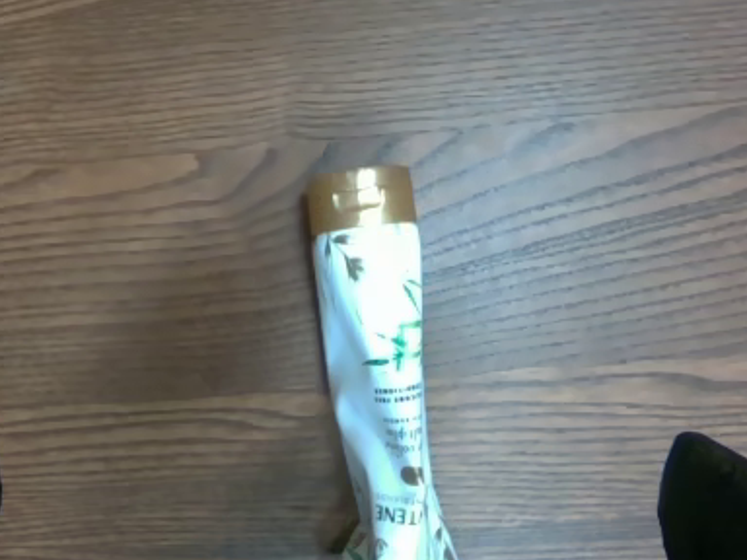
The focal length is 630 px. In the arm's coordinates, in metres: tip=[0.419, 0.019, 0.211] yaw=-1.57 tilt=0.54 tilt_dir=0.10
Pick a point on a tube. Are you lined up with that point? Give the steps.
Tube: at (372, 378)
Spot straight below the gripper: (342, 359)
Gap right in the picture ≈ 0.013 m
Gap up in the picture ≈ -0.007 m
Picture right, in the arm's axes = (cos(yaw), sin(yaw)) = (cos(-1.57), sin(-1.57)) = (0.001, -1.000)
Picture up, in the arm's axes = (-sin(yaw), cos(yaw)) = (1.000, 0.001)
Move = gap right * picture right + gap up * picture up = 0.013 * (0.001, -1.000) + (-0.007) * (1.000, 0.001) = (-0.007, -0.013) m
Goal = tip + move = (0.419, 0.019) + (-0.007, -0.013) = (0.412, 0.006) m
Distance to move = sqrt((-0.007)^2 + (-0.013)^2) = 0.015 m
Lined up (within 0.02 m)? 0.015 < 0.02, so yes
